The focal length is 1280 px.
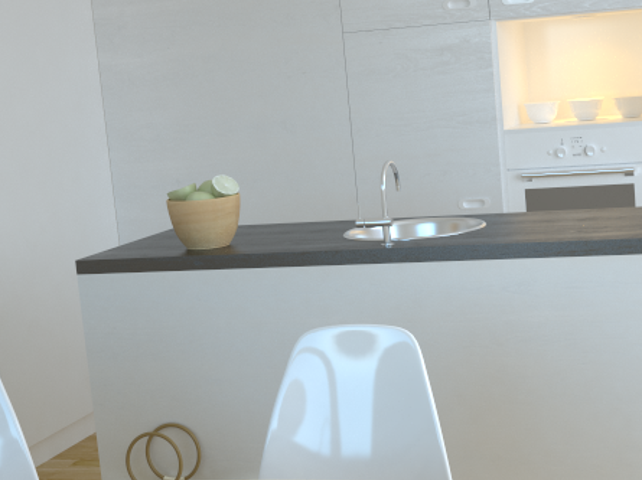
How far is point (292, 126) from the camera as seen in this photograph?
5236mm

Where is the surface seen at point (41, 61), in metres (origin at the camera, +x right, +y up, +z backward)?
(-1.09, 0.70, -5.08)

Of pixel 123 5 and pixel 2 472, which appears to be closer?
pixel 2 472

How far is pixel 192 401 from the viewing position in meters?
3.54

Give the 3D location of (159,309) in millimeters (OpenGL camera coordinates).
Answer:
(-439, -189, -3527)

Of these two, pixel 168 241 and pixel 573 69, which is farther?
pixel 573 69

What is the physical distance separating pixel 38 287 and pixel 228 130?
101 cm

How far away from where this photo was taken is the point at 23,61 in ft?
16.3

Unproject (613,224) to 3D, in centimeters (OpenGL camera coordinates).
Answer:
(77, 4, -333)

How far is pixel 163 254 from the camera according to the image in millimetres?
3548

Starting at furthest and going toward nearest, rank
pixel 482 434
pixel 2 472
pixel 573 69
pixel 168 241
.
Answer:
1. pixel 573 69
2. pixel 168 241
3. pixel 482 434
4. pixel 2 472

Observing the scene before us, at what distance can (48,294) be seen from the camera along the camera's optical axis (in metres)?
5.06

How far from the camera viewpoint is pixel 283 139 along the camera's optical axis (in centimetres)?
526

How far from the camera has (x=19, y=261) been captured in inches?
192

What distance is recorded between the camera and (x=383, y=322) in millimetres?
3311

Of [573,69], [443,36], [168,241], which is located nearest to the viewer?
[168,241]

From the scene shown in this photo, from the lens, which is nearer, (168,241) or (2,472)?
(2,472)

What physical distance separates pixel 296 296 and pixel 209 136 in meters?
2.11

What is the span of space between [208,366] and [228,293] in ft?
0.71

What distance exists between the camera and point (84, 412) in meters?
5.27

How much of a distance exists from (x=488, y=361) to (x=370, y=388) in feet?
2.38

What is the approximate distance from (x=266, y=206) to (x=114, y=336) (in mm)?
1825

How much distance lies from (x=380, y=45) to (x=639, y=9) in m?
1.02
